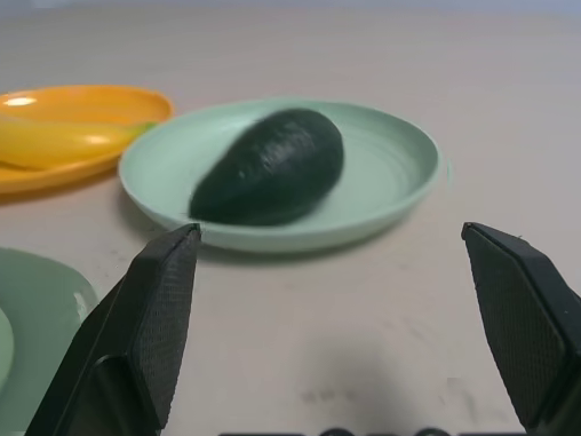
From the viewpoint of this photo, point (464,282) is two hundred twenty-one millimetres away.
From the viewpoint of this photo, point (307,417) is one hundred sixty-six millimetres away.
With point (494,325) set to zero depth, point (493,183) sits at one hundred eighty-seven millimetres.
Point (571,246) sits two hundred thirty-eight millimetres from the camera.
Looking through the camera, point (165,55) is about five hundred fifty-six millimetres away.
